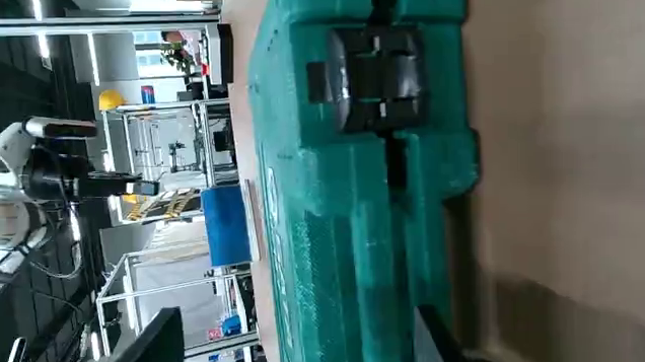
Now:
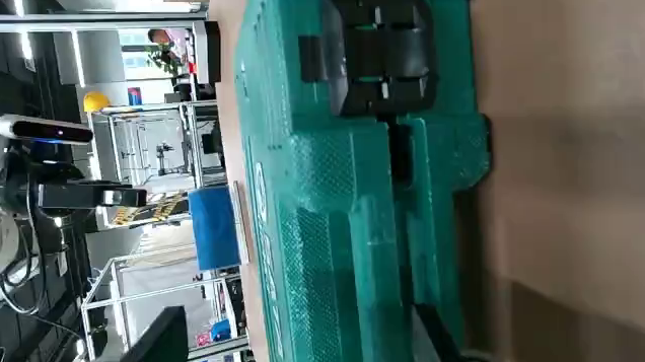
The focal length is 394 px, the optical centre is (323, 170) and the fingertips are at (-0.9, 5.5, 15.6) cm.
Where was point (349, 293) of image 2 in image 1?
[350, 287]
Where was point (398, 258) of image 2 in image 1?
[393, 256]
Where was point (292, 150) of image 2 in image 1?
[301, 161]
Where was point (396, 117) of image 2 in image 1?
[392, 131]
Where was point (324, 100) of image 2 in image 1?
[328, 118]
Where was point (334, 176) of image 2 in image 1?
[337, 185]
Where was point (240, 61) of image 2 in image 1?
[254, 73]
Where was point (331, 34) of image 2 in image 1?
[334, 62]
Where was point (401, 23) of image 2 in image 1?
[397, 50]
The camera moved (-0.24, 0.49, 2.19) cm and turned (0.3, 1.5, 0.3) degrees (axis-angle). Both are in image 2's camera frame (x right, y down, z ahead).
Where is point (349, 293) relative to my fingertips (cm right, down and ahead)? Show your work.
In image 1: (350, 287)
Lens distortion: small
Corrected for the turn = (350, 287) rotated by (-0.3, -1.5, -0.3) degrees = (340, 289)
Shift in x = 340 - 349 = -9 px, too small to triangulate
Depth by eye ≈ 18.1 cm
Right of the camera = (x - centre x) · depth / focal length = (349 - 323) · 18.1 / 394 = 1.2 cm
Down from the camera = (y - centre y) · depth / focal length = (293 - 170) · 18.1 / 394 = 5.7 cm
From the fingertips = (right, down, depth) - fingertips = (1.2, 5.7, 18.1) - (-0.9, 5.5, 15.6) = (2.1, 0.2, 2.5) cm
If I closed now, would that point be between the fingertips? no
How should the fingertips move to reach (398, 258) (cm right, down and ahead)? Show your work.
In image 1: (393, 256)
Lens distortion: small
Corrected for the turn = (393, 256) rotated by (-0.3, -1.5, -0.3) degrees = (383, 257)
Shift in x = 383 - 398 = -15 px
Pixels from centre = 383 - 323 = 60 px
Depth = (focal length · move right - pixels from centre · move ahead) / shift = (394 · (-0.24) - 60 · 2.19) / (-15) = (-94.56 - 131.4) / (-15) = -225.96 / (-15) = 15.1 cm
Right of the camera = (x - centre x) · depth / focal length = (398 - 323) · 15.1 / 394 = 2.9 cm
Down from the camera = (y - centre y) · depth / focal length = (258 - 170) · 15.1 / 394 = 3.4 cm
From the fingertips = (right, down, depth) - fingertips = (2.9, 3.4, 15.1) - (-0.9, 5.5, 15.6) = (3.8, -2.1, -0.5) cm
If I closed now, would that point be between the fingertips? no
